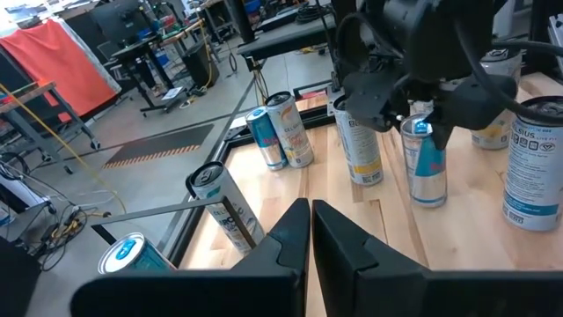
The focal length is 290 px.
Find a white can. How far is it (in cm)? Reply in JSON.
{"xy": [358, 139], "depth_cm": 44.3}
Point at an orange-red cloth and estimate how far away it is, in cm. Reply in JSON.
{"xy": [54, 61], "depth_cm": 422.4}
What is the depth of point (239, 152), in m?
0.758
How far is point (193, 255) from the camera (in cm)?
51.8
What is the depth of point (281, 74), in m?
3.632
